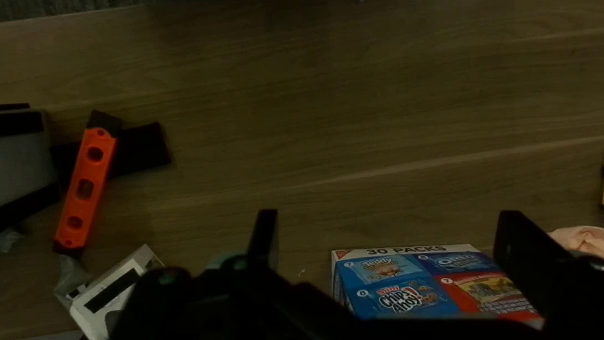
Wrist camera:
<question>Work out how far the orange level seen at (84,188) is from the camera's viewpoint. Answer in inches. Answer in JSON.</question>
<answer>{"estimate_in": 23.5}</answer>
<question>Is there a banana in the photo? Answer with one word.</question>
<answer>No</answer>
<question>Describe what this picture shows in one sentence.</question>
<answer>A dim view from above of a brown wood-grain surface with several items around its edges, including an orange tool and a colourful box of snack packs, with dark gripper fingers at the bottom.</answer>
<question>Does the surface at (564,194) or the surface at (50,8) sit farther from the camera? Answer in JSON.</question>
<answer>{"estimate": "surface at (50,8)"}</answer>
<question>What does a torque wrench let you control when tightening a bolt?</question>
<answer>How much turning force is applied</answer>
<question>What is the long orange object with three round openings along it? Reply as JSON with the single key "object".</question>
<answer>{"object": "spirit level"}</answer>
